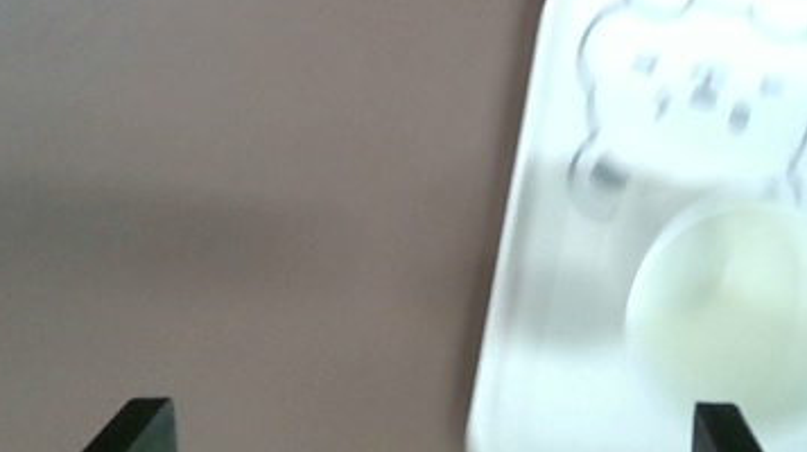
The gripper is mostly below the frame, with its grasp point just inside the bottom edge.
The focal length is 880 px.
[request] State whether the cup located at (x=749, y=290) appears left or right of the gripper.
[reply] right
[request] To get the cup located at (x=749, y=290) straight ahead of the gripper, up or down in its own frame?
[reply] down
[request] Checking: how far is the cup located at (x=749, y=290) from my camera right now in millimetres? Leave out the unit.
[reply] 342
